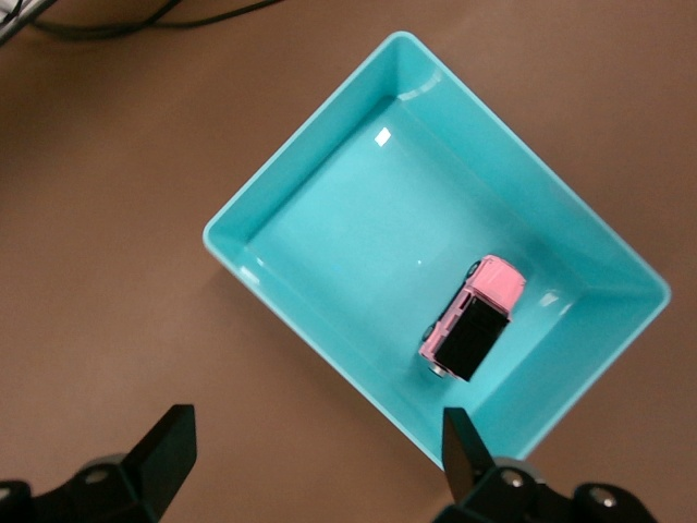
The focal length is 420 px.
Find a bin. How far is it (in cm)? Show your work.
Pixel: (295, 150)
Opposite edges: (297, 130), (577, 400)
Span in the image = √((577 − 297)² + (400 − 130)²) = 389 px
Actual span ≈ 31.6 cm
Depth = focal length × actual span / span in the image = 420 × 31.6 / 389 = 34.1 cm
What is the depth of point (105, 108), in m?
0.43
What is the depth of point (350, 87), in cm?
33.9
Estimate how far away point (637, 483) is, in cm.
44.0
